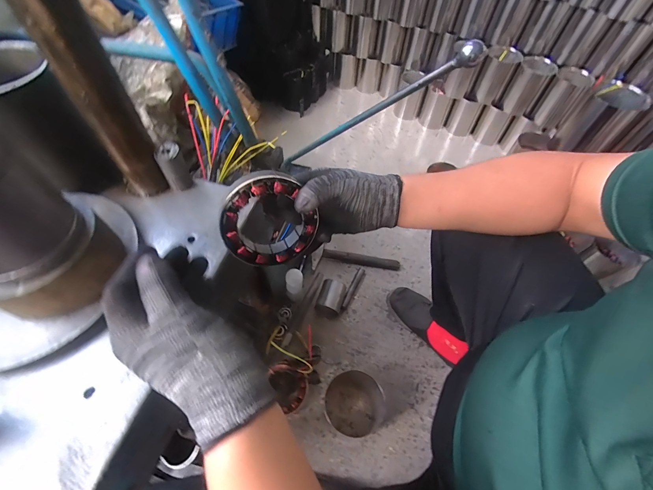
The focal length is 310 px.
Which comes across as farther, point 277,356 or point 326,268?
point 326,268

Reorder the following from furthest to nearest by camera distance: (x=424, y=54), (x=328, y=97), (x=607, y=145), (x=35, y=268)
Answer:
(x=328, y=97), (x=424, y=54), (x=607, y=145), (x=35, y=268)

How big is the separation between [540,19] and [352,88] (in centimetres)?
77.8

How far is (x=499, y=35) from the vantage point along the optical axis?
4.164 ft

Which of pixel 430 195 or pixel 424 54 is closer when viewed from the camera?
pixel 430 195

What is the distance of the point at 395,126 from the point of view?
4.540 ft

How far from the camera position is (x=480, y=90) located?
3.919 feet

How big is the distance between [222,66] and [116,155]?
223 mm

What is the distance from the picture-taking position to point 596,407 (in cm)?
23.3

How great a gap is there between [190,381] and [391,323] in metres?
0.73

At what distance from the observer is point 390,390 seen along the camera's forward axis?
30.43 inches

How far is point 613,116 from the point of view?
0.68 m

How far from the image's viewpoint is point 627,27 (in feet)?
3.07

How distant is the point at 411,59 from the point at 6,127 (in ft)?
4.84

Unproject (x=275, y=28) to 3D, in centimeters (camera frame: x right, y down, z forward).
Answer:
(-19.6, -82.3, 117.3)

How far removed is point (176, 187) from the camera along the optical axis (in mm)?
526

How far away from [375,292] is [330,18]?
3.941ft

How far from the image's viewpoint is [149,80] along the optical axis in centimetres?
63.4

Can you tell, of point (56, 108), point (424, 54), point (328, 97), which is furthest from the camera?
point (328, 97)

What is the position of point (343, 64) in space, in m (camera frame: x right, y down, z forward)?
(0.079, -0.854, 1.457)

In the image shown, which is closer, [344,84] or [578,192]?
[578,192]

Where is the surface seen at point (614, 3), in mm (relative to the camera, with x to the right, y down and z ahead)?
(862, -720, 921)

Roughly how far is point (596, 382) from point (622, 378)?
0.02 m
